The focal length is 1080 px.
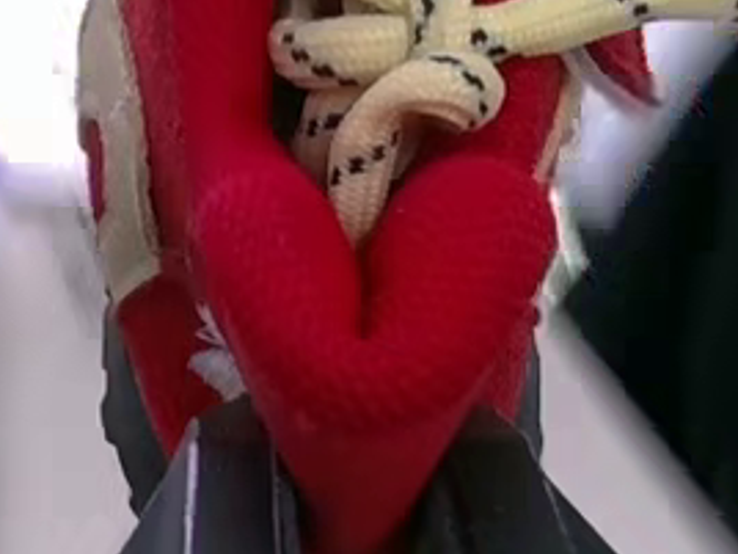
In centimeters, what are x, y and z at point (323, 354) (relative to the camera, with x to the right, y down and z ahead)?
(-0.3, 0.5, 7.1)

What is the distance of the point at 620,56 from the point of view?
96mm

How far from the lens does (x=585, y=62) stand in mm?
93

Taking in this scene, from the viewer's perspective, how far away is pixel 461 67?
82mm

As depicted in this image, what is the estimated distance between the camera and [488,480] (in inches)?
3.12

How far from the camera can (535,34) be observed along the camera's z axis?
0.281 feet

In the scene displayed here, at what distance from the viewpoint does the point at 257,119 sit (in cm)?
8.4

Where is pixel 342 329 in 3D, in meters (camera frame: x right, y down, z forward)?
(-0.002, 0.003, 0.072)

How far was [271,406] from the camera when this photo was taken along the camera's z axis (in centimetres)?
7.2

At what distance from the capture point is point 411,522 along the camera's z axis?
7.9 cm

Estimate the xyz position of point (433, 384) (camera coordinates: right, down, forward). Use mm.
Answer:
(4, 7, 71)

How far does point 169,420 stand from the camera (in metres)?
0.098
